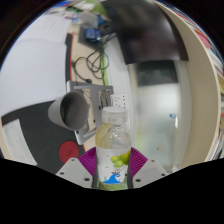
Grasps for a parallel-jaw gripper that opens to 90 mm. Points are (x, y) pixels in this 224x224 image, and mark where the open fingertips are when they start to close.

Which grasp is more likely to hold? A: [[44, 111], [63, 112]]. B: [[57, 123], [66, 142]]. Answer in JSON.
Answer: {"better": "A", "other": "finger_hits_object"}

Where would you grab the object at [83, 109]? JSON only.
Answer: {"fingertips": [[57, 128], [67, 90]]}

